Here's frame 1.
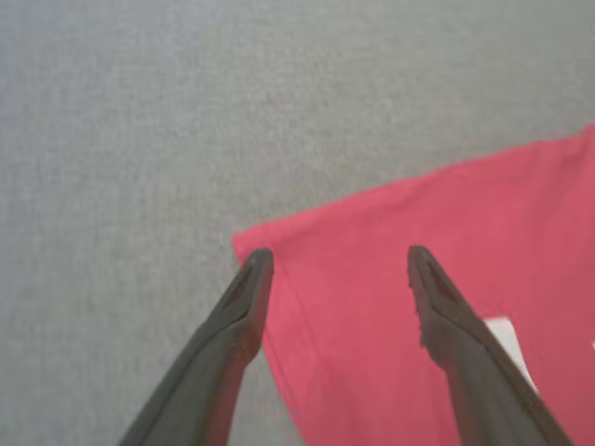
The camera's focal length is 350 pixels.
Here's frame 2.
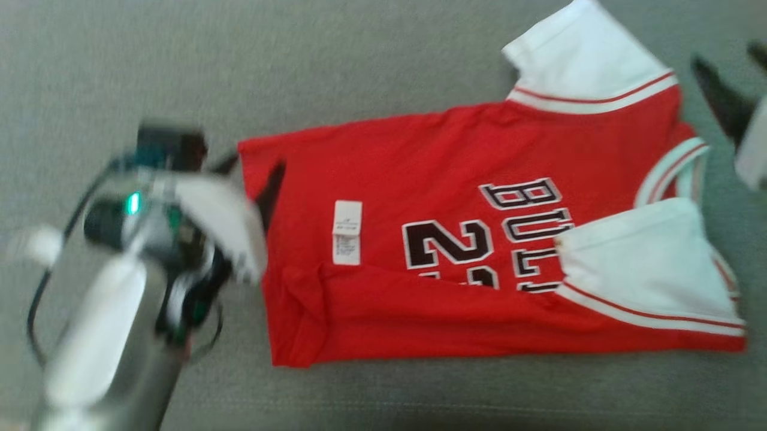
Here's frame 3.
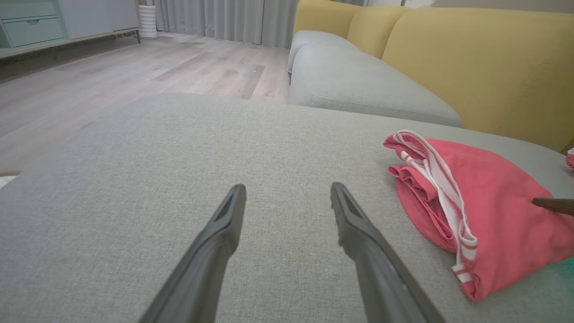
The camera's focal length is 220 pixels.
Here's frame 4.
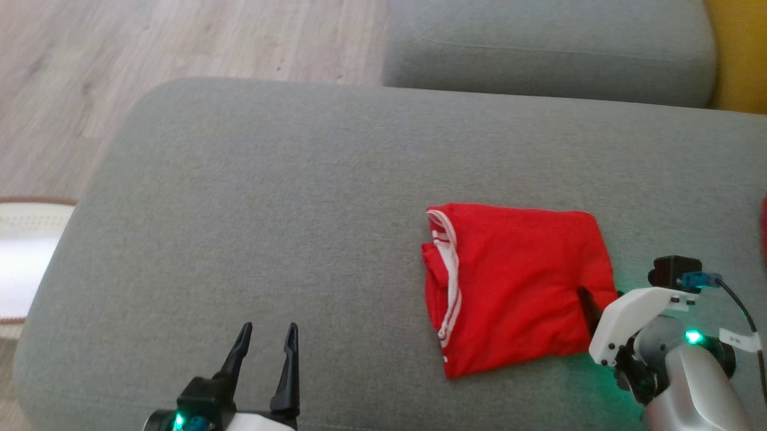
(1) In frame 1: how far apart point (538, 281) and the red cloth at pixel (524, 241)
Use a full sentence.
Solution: The distance from point (538, 281) to the red cloth at pixel (524, 241) is 0.021 meters.
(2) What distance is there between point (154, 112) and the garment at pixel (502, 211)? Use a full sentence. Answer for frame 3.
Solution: The straight-line distance between point (154, 112) and the garment at pixel (502, 211) is 0.500 meters.
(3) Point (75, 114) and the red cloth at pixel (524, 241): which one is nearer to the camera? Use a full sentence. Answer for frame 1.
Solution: Of point (75, 114) and the red cloth at pixel (524, 241), the shallower in depth is the red cloth at pixel (524, 241).
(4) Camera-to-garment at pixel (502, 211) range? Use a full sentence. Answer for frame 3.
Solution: The depth of the garment at pixel (502, 211) is 0.220 meters.
